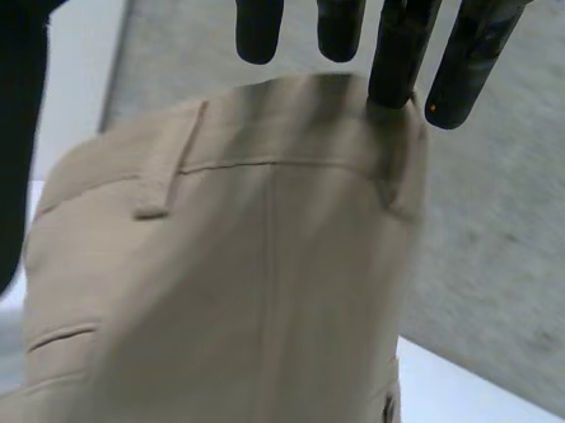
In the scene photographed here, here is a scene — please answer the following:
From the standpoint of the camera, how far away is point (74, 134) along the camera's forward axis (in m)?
0.874

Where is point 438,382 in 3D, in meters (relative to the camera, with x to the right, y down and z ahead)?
(0.171, 0.190, 0.558)

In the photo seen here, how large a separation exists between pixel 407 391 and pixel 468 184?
25.8 centimetres

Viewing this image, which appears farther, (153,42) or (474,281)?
(153,42)

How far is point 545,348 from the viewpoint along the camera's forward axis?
0.583m

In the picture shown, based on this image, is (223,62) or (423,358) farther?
(223,62)

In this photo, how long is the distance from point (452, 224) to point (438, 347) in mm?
156

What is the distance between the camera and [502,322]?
604 millimetres

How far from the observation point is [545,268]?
1.909 ft

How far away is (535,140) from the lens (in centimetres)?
58.5

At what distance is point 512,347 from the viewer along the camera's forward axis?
59.9 centimetres

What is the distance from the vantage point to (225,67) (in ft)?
2.587

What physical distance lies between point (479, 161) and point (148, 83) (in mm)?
556

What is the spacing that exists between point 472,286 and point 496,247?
55 mm

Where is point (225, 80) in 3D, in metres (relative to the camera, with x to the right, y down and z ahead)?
(-0.089, -0.204, 0.790)

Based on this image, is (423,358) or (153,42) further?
(153,42)

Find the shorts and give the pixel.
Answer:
(220,356)

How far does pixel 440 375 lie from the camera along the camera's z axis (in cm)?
58.0
